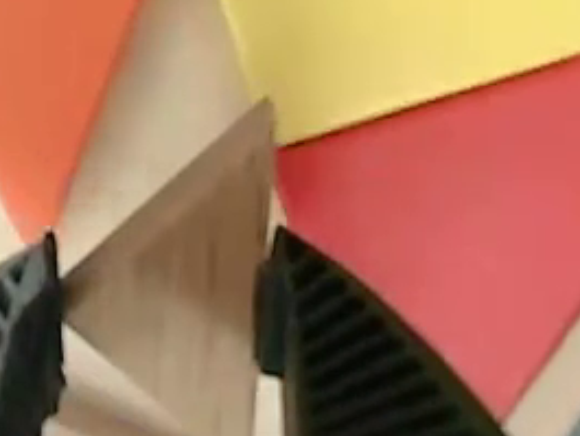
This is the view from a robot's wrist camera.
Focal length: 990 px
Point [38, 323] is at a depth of 10.7 centimeters.
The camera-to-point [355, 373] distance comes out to 10.2 centimeters.
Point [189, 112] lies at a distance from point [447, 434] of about 5.5 centimeters.
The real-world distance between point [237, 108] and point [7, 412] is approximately 5.2 centimeters.
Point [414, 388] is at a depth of 10.1 centimeters.
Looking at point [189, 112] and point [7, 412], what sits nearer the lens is point [7, 412].
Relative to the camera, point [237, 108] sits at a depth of 12.9 centimeters.
